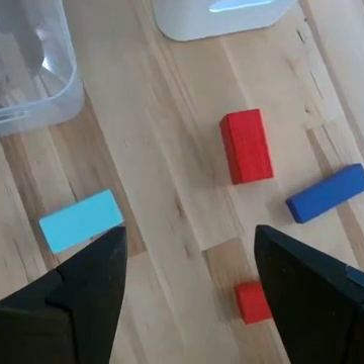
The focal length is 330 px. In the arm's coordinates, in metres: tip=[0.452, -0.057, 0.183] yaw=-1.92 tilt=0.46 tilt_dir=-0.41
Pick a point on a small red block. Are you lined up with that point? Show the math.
Small red block: pixel (249, 299)
Going straight down, the gripper lands at: (169, 225)
Offset right in the image ≈ 0.068 m
Offset up in the image ≈ -0.063 m
Image right, in the arm's axes = (cos(yaw), sin(yaw)) = (cos(-1.92), sin(-1.92)) = (-0.342, -0.940)
Image up, in the arm's axes = (-sin(yaw), cos(yaw)) = (0.940, -0.342)
Move = offset right × image right + offset up × image up = 0.068 × (-0.342, -0.940) + (-0.063) × (0.940, -0.342) = (-0.082, -0.042) m
Goal = tip + move = (0.452, -0.057) + (-0.082, -0.042) = (0.370, -0.099) m
Distance to move = √((-0.082)² + (-0.042)²) = 0.092 m
Lined up (within 0.02 m)? 0.092 ≥ 0.02, so no
